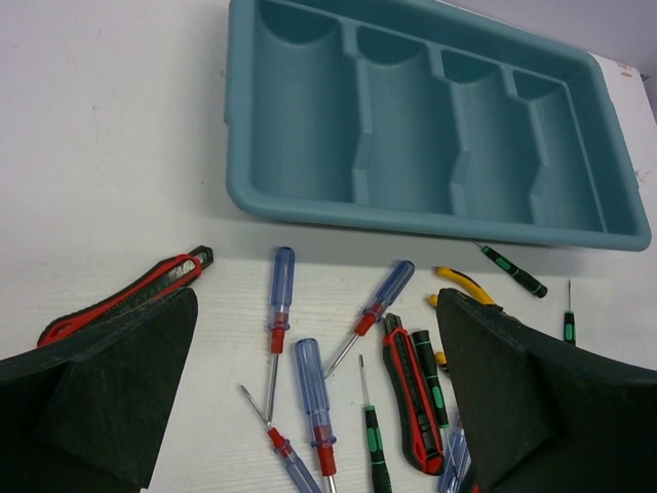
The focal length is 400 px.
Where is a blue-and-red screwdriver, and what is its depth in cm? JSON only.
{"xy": [400, 276], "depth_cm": 43.2}
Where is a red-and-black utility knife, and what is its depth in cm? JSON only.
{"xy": [179, 271], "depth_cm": 35.6}
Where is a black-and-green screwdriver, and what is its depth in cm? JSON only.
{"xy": [373, 428], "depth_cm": 38.0}
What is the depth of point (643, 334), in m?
0.560
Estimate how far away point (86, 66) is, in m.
0.393
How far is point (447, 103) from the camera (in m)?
0.466
